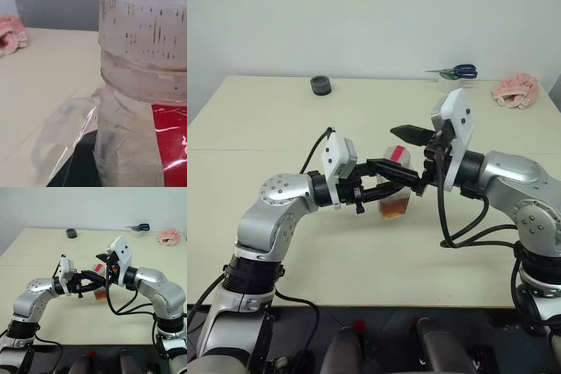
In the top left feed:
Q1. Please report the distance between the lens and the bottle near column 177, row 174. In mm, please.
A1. 57

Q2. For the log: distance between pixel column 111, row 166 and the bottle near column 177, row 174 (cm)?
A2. 1.4

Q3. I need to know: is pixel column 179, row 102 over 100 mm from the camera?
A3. No

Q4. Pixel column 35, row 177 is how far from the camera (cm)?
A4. 31.3

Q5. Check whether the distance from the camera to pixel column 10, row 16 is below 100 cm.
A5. Yes

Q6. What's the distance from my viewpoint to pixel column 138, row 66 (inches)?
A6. 2.3

